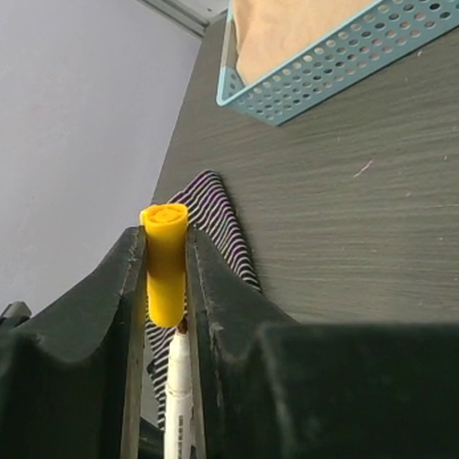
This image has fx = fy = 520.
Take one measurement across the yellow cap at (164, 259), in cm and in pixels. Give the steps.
Actual size: about 3.7 cm
Edge pixels: (164, 204), (164, 327)
Size in the image = 327 - 204 = 123 px
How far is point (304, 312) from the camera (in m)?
0.491
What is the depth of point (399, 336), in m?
0.034
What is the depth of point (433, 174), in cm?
43.3
